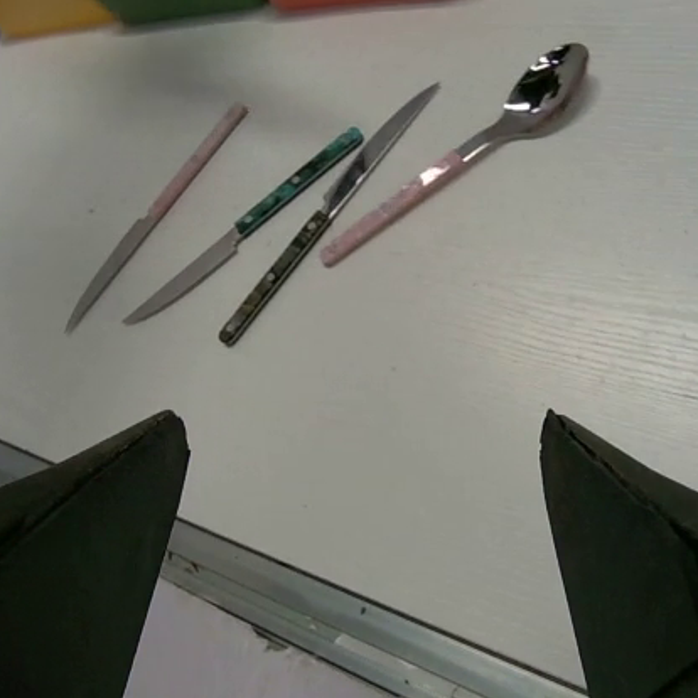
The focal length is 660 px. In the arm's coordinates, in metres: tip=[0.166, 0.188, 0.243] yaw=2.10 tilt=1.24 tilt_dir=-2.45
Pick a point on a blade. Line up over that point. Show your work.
Blade: pixel (223, 250)
Going straight down, the gripper lands at: (557, 513)
Gap right in the picture ≈ -0.232 m
Gap up in the picture ≈ 0.197 m
Picture right, in the arm's axes = (cos(yaw), sin(yaw)) = (cos(2.10), sin(2.10)) = (-0.505, 0.863)
Picture up, in the arm's axes = (-sin(yaw), cos(yaw)) = (-0.863, -0.505)
Move = gap right × picture right + gap up × picture up = -0.232 × (-0.505, 0.863) + 0.197 × (-0.863, -0.505) = (-0.053, -0.300) m
New position = tip + move = (0.166, 0.188) + (-0.053, -0.300) = (0.113, -0.112) m
Distance to move = √((-0.053)² + (-0.300)²) = 0.305 m
Lined up before the move (within 0.02 m)? 0.305 ≥ 0.02, so no
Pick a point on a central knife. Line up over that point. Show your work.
Central knife: pixel (386, 135)
Going straight down, the gripper lands at: (557, 513)
Gap right in the picture ≈ -0.099 m
Gap up in the picture ≈ 0.259 m
Picture right, in the arm's axes = (cos(yaw), sin(yaw)) = (cos(2.10), sin(2.10)) = (-0.505, 0.863)
Picture up, in the arm's axes = (-sin(yaw), cos(yaw)) = (-0.863, -0.505)
Move = gap right × picture right + gap up × picture up = -0.099 × (-0.505, 0.863) + 0.259 × (-0.863, -0.505) = (-0.174, -0.216) m
New position = tip + move = (0.166, 0.188) + (-0.174, -0.216) = (-0.008, -0.028) m
Distance to move = √((-0.174)² + (-0.216)²) = 0.277 m
Lined up before the move (within 0.02 m)? 0.277 ≥ 0.02, so no
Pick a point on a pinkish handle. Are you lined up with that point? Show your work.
Pinkish handle: pixel (451, 166)
Going straight down, the gripper lands at: (557, 513)
Gap right in the picture ≈ -0.051 m
Gap up in the picture ≈ 0.221 m
Picture right, in the arm's axes = (cos(yaw), sin(yaw)) = (cos(2.10), sin(2.10)) = (-0.505, 0.863)
Picture up, in the arm's axes = (-sin(yaw), cos(yaw)) = (-0.863, -0.505)
Move = gap right × picture right + gap up × picture up = -0.051 × (-0.505, 0.863) + 0.221 × (-0.863, -0.505) = (-0.165, -0.156) m
New position = tip + move = (0.166, 0.188) + (-0.165, -0.156) = (0.001, 0.032) m
Distance to move = √((-0.165)² + (-0.156)²) = 0.227 m
Lined up (within 0.02 m)? 0.227 ≥ 0.02, so no
